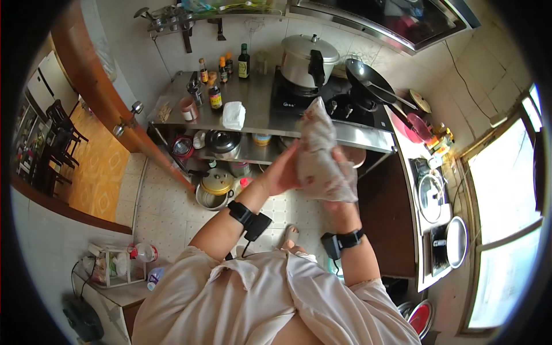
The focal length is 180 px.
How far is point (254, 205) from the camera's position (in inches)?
15.59

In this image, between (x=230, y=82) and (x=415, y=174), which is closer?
(x=415, y=174)

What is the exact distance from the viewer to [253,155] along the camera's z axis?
1251 millimetres

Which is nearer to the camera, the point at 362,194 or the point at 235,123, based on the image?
the point at 235,123

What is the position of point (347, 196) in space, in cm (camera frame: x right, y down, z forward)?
(13.2, 4.6, 32.4)

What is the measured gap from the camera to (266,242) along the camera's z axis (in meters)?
1.387

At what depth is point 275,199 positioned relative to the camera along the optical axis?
1.516 metres

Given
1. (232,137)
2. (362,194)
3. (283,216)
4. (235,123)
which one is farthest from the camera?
(283,216)

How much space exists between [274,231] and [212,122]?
981 millimetres

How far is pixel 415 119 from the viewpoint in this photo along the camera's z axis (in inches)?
39.16

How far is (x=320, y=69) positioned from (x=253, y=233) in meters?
0.609

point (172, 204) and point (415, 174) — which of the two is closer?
point (415, 174)

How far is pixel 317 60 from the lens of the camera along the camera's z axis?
23.55 inches

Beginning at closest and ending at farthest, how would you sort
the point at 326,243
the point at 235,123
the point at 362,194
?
the point at 326,243 < the point at 235,123 < the point at 362,194

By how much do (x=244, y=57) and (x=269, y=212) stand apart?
114.8cm

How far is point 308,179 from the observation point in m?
0.393

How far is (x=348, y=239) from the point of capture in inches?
14.51

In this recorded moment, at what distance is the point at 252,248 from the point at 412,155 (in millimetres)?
1381

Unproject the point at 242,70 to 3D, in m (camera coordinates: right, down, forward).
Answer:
(-0.222, -0.608, 0.906)

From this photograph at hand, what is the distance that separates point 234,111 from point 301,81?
0.373 metres

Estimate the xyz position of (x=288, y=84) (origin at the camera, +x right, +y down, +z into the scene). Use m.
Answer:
(0.047, -0.475, 0.873)

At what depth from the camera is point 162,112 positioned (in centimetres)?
77.8

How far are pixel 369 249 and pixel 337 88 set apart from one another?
1184mm
